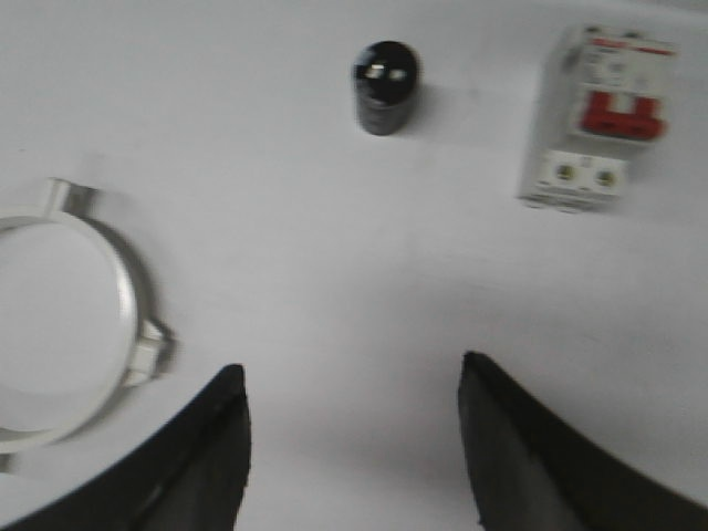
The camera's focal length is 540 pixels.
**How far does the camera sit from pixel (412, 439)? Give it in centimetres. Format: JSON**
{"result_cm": 27.5}

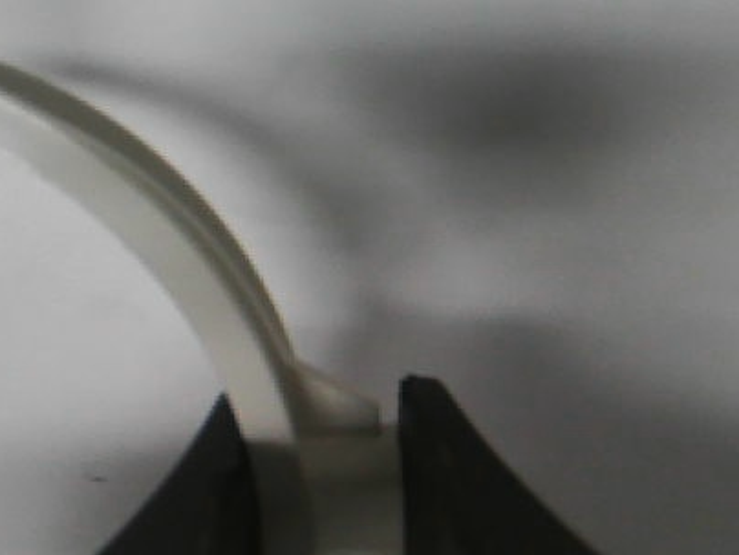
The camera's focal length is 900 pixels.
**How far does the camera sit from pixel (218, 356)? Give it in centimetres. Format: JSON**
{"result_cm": 10.1}

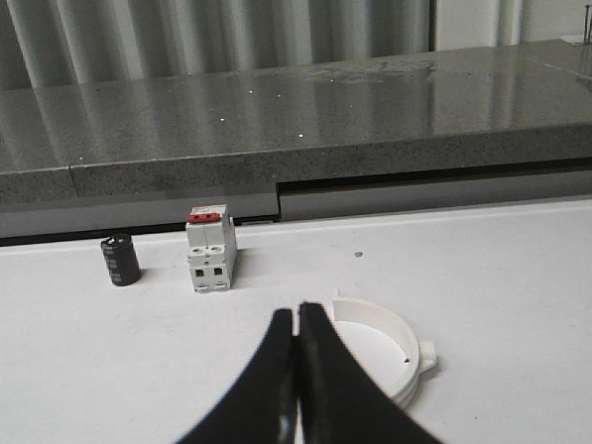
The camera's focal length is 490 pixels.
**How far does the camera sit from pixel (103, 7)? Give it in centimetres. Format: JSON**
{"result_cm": 103.7}

